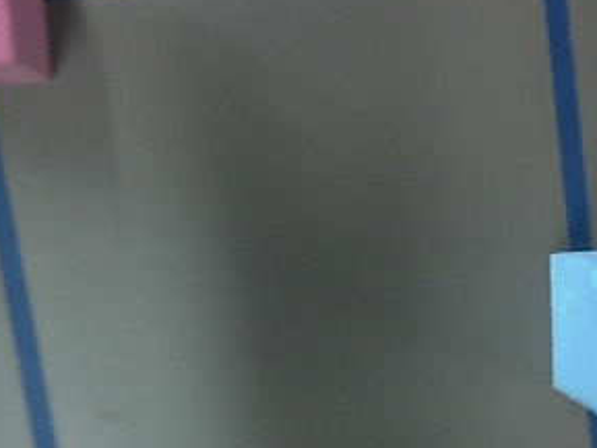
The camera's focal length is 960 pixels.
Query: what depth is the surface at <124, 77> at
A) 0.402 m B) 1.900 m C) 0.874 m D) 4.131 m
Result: A)
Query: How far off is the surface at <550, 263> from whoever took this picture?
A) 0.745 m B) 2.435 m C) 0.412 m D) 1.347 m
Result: C)
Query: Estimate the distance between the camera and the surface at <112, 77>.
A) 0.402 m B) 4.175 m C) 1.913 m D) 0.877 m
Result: A)
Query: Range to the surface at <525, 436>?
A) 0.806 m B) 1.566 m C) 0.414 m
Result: C)
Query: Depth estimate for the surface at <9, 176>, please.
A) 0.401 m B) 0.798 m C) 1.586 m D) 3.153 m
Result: A)
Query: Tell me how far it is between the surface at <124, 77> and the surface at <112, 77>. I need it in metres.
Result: 0.005 m.
